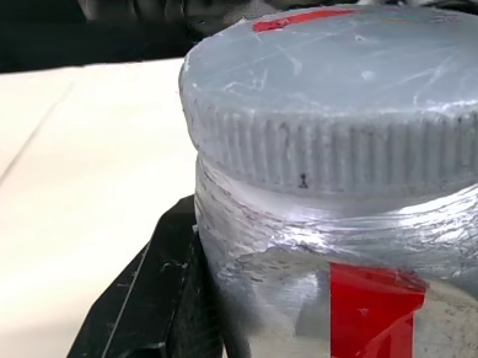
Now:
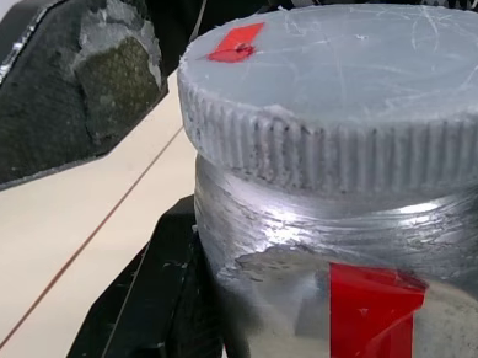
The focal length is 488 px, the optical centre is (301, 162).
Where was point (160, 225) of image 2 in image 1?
on the gripper
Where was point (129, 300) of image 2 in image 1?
on the gripper
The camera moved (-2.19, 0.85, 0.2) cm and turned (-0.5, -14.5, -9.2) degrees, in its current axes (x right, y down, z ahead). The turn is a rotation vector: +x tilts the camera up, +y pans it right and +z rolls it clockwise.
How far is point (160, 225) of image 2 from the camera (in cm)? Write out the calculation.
Match in image 1: it moves with the camera, so can't triangulate
Depth by eye ≈ 7.2 cm
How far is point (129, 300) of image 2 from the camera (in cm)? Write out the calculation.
Match in image 1: it moves with the camera, so can't triangulate
Depth by eye ≈ 6.3 cm
